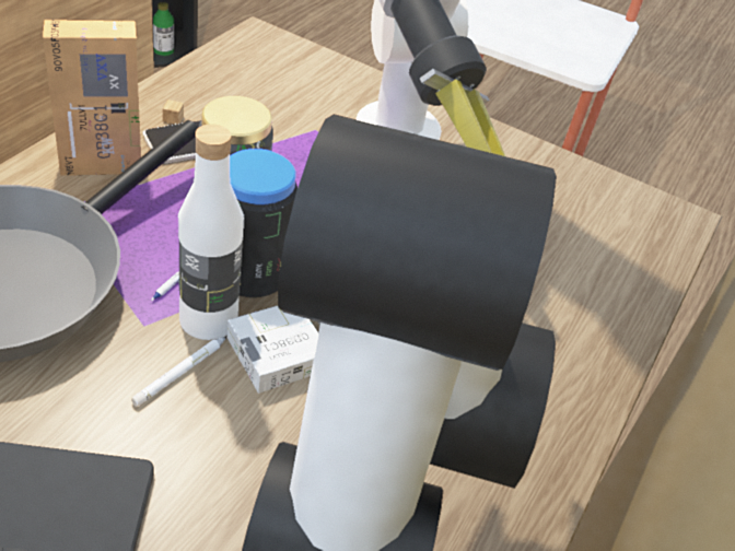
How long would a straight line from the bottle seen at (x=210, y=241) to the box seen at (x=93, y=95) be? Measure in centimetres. ~29.6 cm
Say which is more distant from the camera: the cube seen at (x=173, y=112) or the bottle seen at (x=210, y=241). the cube
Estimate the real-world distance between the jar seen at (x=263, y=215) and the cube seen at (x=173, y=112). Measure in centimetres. ~35.3 cm
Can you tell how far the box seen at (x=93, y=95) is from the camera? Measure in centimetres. ~96.0 cm
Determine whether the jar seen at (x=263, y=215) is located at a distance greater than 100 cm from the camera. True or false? false
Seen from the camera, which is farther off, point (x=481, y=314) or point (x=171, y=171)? point (x=171, y=171)
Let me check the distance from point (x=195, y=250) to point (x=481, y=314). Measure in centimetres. ~44.9 cm
